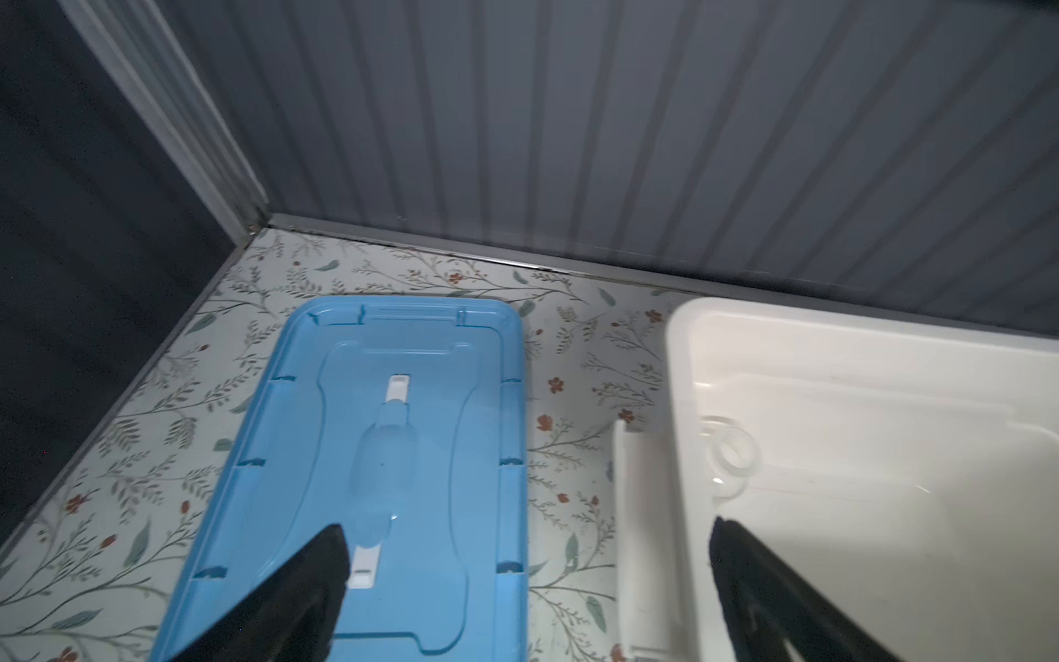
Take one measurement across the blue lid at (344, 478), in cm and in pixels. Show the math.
Actual size: about 24.9 cm
Edges: (220, 479), (525, 478)
Size in the image = sqrt((525 - 220)^2 + (479 - 478)^2) = 305 px
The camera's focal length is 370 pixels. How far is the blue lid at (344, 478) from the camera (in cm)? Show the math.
Distance = focal length * actual size / size in the image = 370 * 24.9 / 305 = 30.2 cm
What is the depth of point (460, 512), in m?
0.30
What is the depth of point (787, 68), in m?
0.31
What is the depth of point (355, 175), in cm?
45.3
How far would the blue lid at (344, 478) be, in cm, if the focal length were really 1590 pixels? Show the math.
Distance = focal length * actual size / size in the image = 1590 * 24.9 / 305 = 129.8 cm
